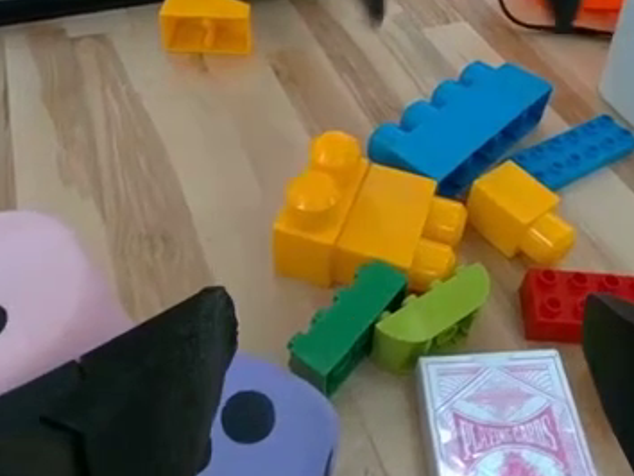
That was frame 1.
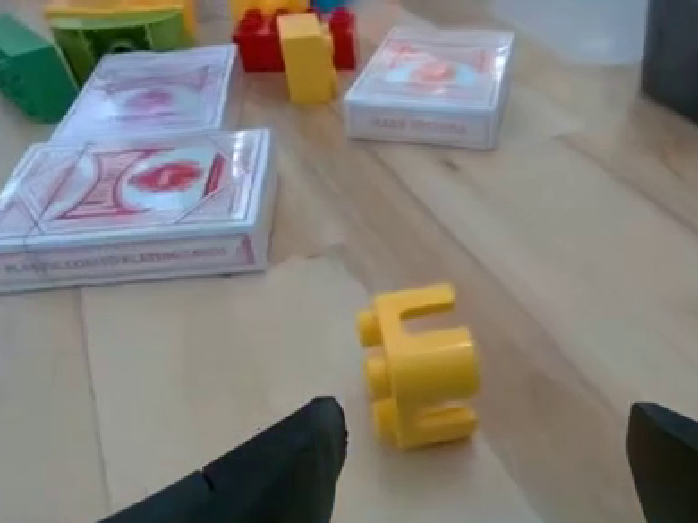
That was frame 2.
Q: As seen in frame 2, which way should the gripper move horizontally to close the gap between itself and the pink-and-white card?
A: left
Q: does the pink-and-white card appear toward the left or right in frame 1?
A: right
